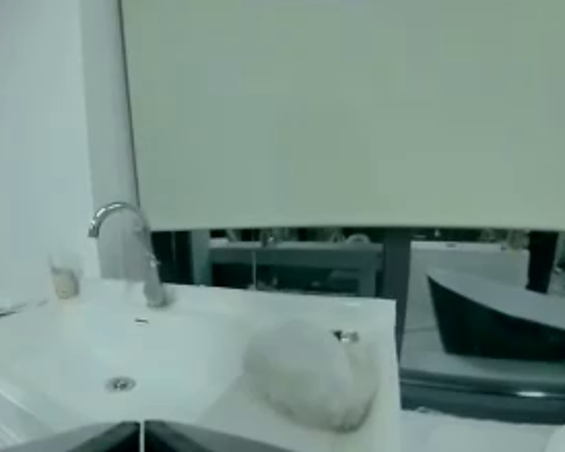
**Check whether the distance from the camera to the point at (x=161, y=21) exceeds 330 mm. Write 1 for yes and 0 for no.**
1

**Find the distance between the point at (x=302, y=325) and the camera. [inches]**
16.1 in

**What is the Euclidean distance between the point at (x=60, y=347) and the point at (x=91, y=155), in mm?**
535 mm

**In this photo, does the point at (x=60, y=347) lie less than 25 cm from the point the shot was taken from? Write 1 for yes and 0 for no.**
0

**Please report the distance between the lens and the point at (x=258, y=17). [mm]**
751 mm

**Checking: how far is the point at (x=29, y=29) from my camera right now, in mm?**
758 mm

